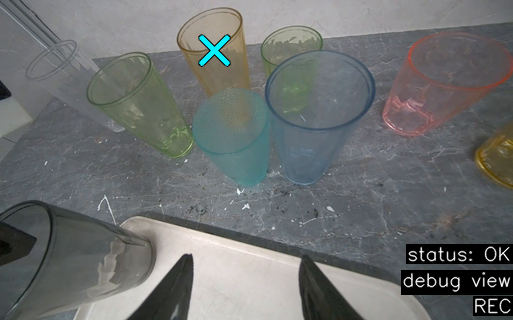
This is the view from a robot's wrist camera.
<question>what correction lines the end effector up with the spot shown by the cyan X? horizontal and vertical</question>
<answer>left: 1.2 inches, then up: 4.0 inches</answer>
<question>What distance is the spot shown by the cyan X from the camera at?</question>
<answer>7.8 inches</answer>
